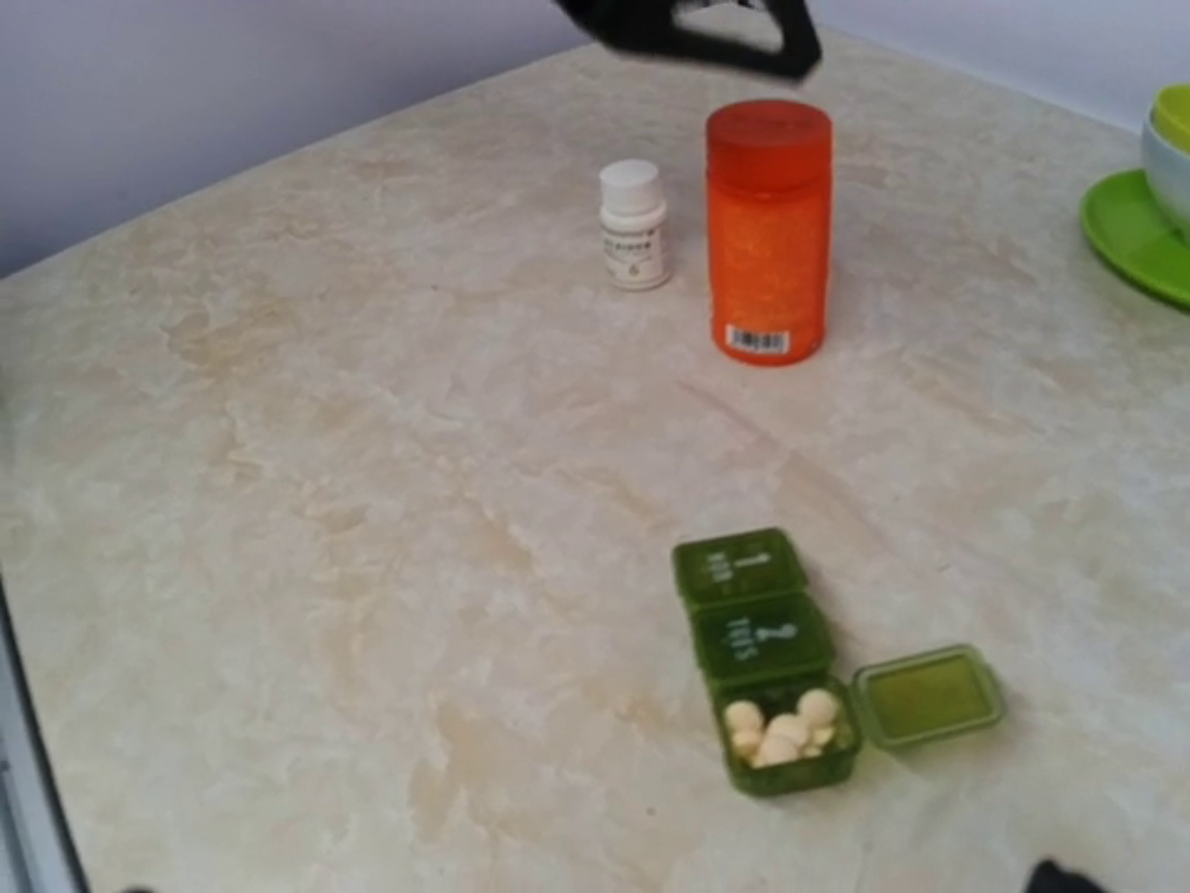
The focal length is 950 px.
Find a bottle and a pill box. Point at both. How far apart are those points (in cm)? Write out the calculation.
Bottle: at (770, 147), depth: about 35.3 cm
Pill box: at (757, 627), depth: about 28.6 cm
Offset across the image: about 17.2 cm
Depth offset = 35.3 - 28.6 = 6.7 cm
Total distance = sqrt(offset across the image^2 + depth offset^2) = sqrt(17.2^2 + 6.7^2) = 18.5 cm
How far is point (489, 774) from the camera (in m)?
0.285
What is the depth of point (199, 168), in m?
0.683
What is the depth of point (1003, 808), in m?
0.255
